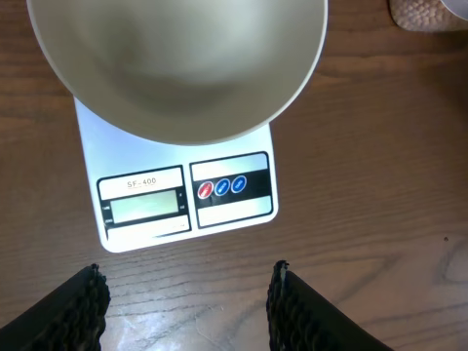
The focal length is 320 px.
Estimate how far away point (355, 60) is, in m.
0.304
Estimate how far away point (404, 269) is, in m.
0.317
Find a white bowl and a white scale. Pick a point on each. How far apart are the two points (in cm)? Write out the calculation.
White bowl: pixel (186, 68), depth ≈ 23.7 cm
White scale: pixel (175, 193), depth ≈ 25.7 cm
Gap across the image ≈ 9.5 cm
Depth gap = 25.7 - 23.7 = 2.0 cm
Total distance = √(gap across the image² + depth gap²) = √(9.5² + 2.0²) = 9.7 cm
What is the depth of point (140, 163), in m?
0.248
